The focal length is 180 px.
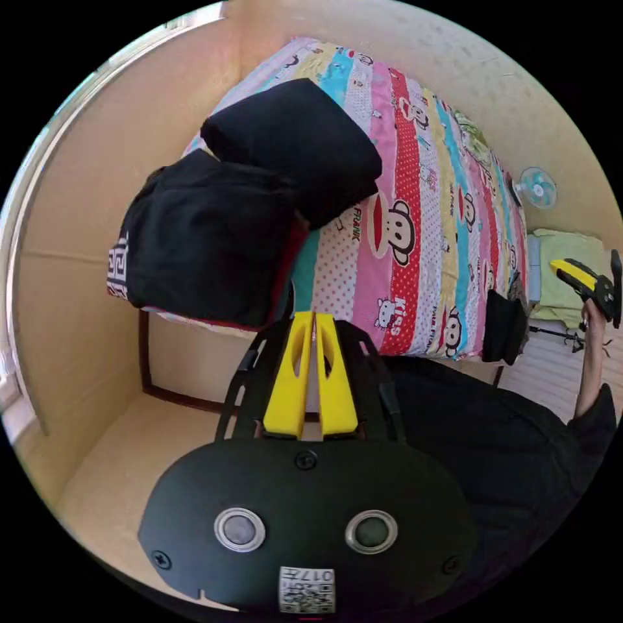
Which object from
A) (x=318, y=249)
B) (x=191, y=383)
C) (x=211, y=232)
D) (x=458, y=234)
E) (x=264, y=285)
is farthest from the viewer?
(x=191, y=383)

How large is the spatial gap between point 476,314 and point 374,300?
1.877ft

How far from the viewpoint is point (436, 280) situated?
20.33 inches

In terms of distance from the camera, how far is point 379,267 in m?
0.464

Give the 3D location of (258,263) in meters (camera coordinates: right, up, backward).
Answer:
(-0.078, 0.075, -0.240)

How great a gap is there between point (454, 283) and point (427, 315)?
20.1cm

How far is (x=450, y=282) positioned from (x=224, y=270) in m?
0.684

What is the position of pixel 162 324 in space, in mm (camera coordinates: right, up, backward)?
(-933, -37, -886)

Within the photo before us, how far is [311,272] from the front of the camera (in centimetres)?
41.7

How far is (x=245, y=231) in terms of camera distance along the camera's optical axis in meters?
0.210

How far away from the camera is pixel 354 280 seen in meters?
0.447

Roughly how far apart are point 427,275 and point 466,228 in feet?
1.259

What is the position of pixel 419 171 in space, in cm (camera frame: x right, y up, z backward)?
(37.0, 51.7, -45.6)

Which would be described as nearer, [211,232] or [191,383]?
[211,232]

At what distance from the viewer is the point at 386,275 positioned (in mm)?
470

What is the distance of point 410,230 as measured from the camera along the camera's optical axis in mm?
475

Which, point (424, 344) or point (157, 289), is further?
point (424, 344)

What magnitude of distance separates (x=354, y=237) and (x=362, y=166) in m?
0.208

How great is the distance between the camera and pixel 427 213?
1.584ft

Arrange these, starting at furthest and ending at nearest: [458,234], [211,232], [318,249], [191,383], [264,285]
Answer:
[191,383]
[458,234]
[318,249]
[264,285]
[211,232]

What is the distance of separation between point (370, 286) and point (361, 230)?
15.1 cm

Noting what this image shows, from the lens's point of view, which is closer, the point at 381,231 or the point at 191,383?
the point at 381,231

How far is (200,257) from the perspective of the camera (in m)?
0.200
